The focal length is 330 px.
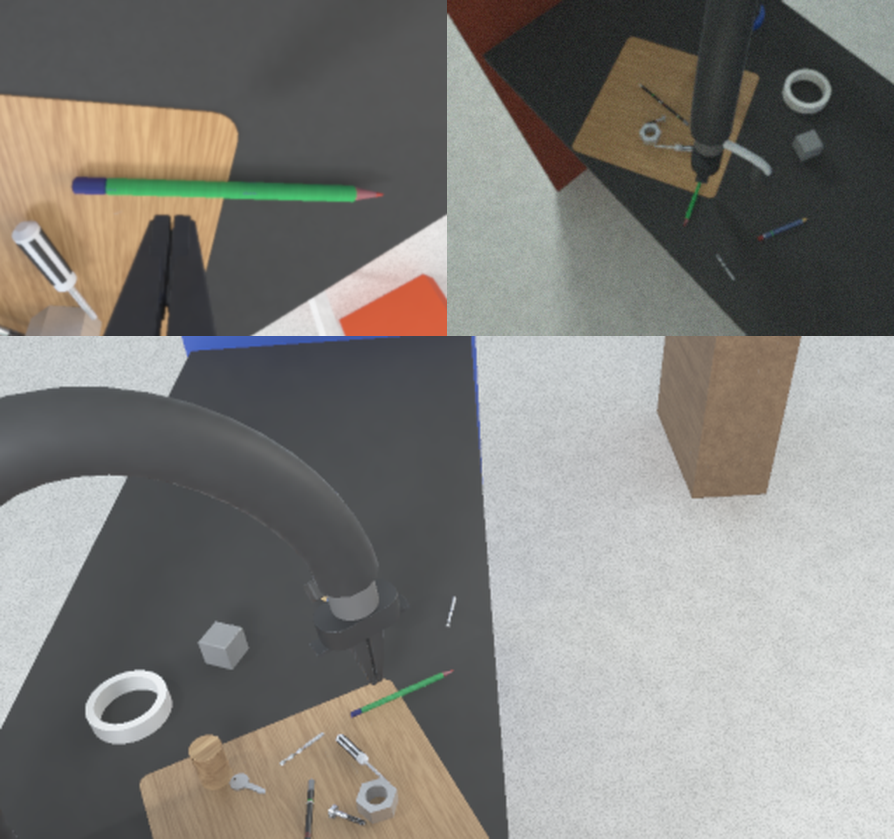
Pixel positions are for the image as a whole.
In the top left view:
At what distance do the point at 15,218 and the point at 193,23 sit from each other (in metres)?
0.12

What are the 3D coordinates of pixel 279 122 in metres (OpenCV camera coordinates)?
(0.021, -0.018, 0.128)

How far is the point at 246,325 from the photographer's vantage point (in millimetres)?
249

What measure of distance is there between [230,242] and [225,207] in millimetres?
29

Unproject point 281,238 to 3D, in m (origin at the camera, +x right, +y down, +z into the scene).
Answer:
(0.031, 0.038, 0.180)

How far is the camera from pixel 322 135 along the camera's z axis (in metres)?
0.14

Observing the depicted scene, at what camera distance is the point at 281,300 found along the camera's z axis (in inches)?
8.91

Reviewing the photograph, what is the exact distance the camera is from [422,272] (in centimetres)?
210.1

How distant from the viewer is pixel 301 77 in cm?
11.7

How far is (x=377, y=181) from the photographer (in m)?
0.16

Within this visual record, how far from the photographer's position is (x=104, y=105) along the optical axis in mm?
114

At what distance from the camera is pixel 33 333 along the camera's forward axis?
0.19 m

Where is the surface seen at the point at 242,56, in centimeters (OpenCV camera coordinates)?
(0.6, -3.7, 10.9)

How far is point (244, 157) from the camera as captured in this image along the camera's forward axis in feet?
0.45
